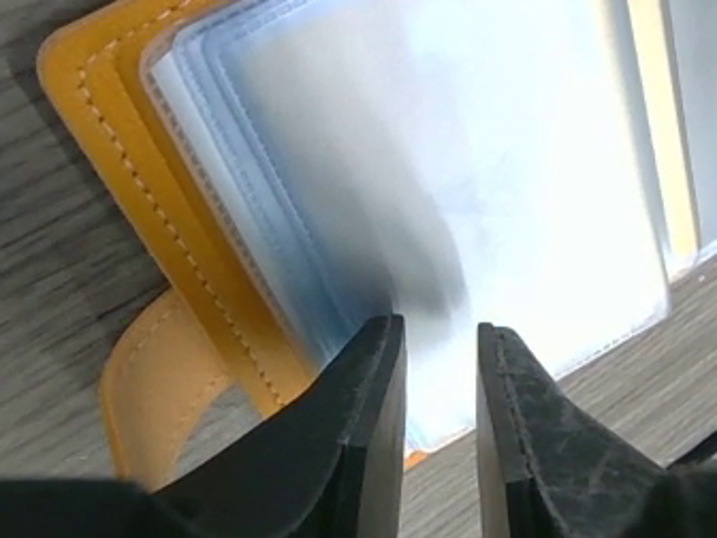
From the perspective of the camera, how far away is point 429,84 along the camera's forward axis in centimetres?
13.1

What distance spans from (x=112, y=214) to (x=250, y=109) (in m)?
0.024

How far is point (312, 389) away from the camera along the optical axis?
0.111 meters

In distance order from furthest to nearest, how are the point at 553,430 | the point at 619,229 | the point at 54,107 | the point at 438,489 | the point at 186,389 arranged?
the point at 438,489 > the point at 619,229 > the point at 186,389 > the point at 54,107 > the point at 553,430

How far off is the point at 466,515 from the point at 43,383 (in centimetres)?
10.2

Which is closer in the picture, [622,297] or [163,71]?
[163,71]

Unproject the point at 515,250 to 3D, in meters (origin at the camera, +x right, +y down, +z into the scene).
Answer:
(0.027, -0.003, 0.154)

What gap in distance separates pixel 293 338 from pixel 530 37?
0.189 feet

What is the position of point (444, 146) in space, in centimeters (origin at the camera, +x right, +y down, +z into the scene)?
(1.3, -1.8, 13.7)

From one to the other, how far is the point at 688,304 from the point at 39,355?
13.8cm

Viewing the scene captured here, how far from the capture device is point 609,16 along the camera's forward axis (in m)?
0.138

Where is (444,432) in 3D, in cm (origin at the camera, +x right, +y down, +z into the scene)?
(1.6, 3.0, 17.1)

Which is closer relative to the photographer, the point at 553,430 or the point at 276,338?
the point at 553,430

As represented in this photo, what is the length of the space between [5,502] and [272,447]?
0.058m

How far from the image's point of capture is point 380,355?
0.409 feet

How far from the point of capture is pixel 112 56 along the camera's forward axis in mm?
113

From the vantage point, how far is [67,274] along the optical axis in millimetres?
128

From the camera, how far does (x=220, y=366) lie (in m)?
0.142

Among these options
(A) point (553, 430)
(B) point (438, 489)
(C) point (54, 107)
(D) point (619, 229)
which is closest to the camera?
(A) point (553, 430)

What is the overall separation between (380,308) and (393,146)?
2.8 cm

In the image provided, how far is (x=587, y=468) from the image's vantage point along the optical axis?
84 millimetres

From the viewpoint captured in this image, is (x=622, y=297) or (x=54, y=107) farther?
(x=622, y=297)

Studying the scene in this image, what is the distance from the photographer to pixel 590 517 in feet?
0.232
